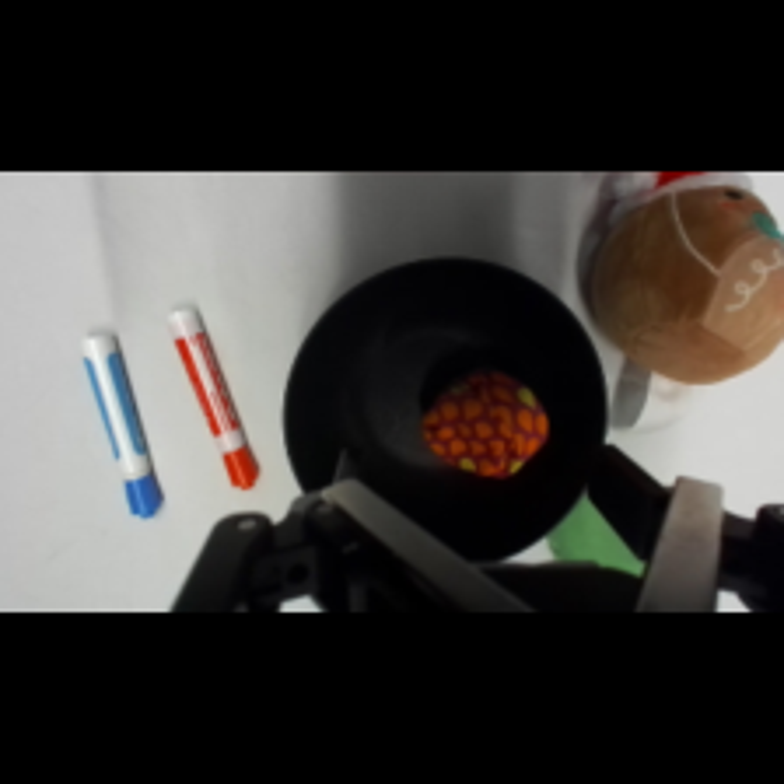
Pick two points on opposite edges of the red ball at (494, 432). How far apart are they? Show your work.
Actual span: about 5.6 cm
Endpoints: (451, 390), (523, 461)
Span in the image = sqrt((523 - 451)^2 + (461 - 390)^2) = 101 px
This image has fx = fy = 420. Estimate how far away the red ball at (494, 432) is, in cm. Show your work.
Depth = focal length * actual span / span in the image = 420 * 5.6 / 101 = 23.3 cm
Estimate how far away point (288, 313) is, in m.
0.277
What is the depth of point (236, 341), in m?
0.278
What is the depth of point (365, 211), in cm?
26.7
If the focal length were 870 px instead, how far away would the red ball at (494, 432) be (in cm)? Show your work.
Depth = focal length * actual span / span in the image = 870 * 5.6 / 101 = 48.2 cm
